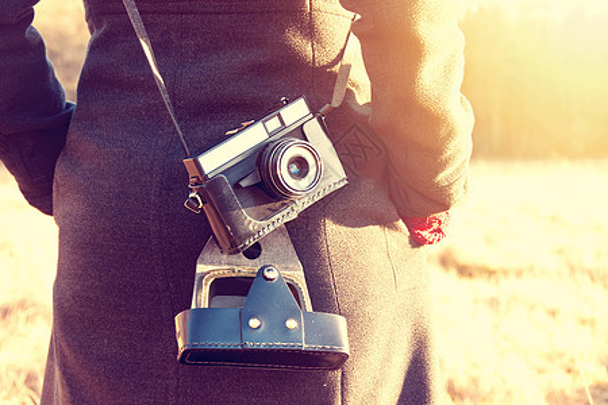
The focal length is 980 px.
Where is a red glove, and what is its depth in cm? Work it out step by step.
Location: (428, 227)
Edge pixels: (410, 230), (447, 224)
Apparent span = √((447 - 410)² + (230 - 224)²) = 37 px
True span ≈ 3.6 cm
Depth = focal length × true span / apparent span = 980 × 3.6 / 37 = 95.4 cm
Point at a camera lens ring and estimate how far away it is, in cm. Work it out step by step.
Location: (291, 168)
Edge pixels: (260, 170), (322, 165)
Apparent span = √((322 - 260)² + (170 - 165)²) = 62 px
True span ≈ 5.4 cm
Depth = focal length × true span / apparent span = 980 × 5.4 / 62 = 85.4 cm
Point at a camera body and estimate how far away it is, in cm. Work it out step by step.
Location: (264, 174)
Edge pixels: (207, 216), (326, 130)
Apparent span = √((326 - 207)² + (216 - 130)²) = 147 px
True span ≈ 12.7 cm
Depth = focal length × true span / apparent span = 980 × 12.7 / 147 = 84.7 cm
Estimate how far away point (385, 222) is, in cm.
89.1
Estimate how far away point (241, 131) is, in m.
0.84
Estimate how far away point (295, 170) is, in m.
0.85
